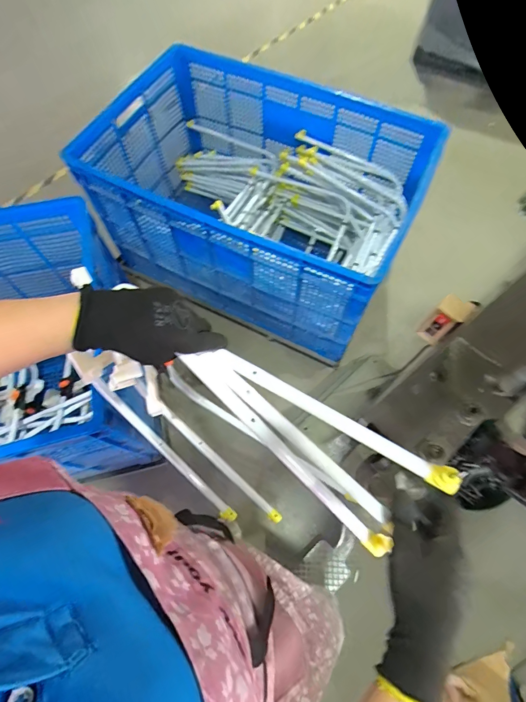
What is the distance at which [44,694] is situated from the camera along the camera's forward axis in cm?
14.8

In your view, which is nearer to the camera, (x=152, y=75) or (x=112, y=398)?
(x=112, y=398)

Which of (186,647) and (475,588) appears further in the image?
(475,588)

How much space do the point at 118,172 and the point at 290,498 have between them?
52.68 inches

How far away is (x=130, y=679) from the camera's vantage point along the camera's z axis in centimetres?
15.9

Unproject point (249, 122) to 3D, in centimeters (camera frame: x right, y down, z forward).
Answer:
(-5.2, -90.6, 141.7)

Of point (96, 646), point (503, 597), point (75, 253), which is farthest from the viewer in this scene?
point (503, 597)

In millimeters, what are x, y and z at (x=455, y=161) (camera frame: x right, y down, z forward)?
(960, -947, 1783)

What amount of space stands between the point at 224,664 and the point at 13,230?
1212mm

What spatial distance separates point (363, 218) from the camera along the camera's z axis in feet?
4.310

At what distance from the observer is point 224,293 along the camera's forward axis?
4.596 ft

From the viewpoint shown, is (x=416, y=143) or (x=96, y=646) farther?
(x=416, y=143)

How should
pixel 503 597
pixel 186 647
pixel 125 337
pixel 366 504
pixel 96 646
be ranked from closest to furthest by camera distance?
1. pixel 96 646
2. pixel 186 647
3. pixel 125 337
4. pixel 366 504
5. pixel 503 597

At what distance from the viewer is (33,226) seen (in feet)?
3.390

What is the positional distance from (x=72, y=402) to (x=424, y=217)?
6.589 ft

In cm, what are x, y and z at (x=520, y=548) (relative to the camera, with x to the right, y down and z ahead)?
(104.5, 80.0, 144.9)

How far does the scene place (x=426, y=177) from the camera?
3.477ft

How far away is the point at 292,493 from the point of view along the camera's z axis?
1306 millimetres

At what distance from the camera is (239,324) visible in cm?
155.2

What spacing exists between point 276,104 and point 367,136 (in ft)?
1.152

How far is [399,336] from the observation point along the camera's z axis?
149.8 cm

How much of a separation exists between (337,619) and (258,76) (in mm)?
1542

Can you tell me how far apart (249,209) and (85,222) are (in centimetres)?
59.8
